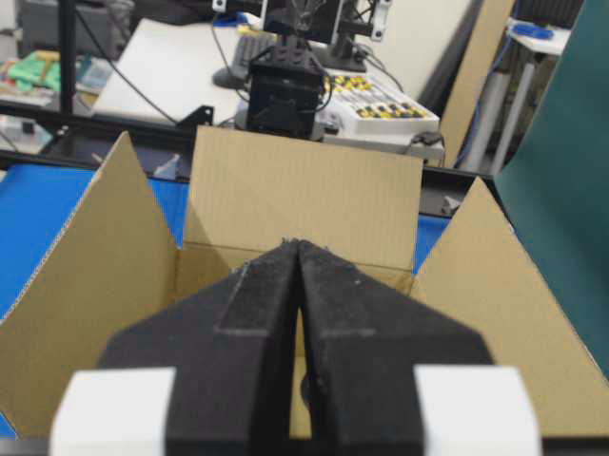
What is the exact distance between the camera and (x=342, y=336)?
0.285 ft

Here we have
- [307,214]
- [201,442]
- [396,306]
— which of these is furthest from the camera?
[307,214]

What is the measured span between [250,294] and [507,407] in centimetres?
5.2

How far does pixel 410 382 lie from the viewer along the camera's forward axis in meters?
0.081

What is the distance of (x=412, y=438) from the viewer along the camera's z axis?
76 mm

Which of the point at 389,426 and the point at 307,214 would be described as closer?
the point at 389,426

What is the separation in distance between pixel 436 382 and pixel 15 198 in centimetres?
68.8

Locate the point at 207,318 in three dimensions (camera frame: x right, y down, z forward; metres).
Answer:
(-0.015, 0.013, 0.102)

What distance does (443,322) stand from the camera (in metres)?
0.098

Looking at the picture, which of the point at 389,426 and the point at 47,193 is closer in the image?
the point at 389,426

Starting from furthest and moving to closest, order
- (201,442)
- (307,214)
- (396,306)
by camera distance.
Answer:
(307,214)
(396,306)
(201,442)

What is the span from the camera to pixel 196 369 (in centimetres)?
8.5

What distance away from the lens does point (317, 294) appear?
11.0 centimetres

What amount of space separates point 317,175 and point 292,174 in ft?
0.070

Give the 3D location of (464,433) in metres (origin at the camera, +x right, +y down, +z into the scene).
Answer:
(0.020, 0.024, 0.076)

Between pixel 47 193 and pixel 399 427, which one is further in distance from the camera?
pixel 47 193

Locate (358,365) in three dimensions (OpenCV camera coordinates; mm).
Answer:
(8, 18, 84)

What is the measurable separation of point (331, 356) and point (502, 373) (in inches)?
0.87

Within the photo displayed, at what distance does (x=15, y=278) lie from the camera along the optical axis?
0.567 metres

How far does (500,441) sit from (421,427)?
10mm

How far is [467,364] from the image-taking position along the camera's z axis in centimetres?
8.4

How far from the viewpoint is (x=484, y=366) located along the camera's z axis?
0.083 metres
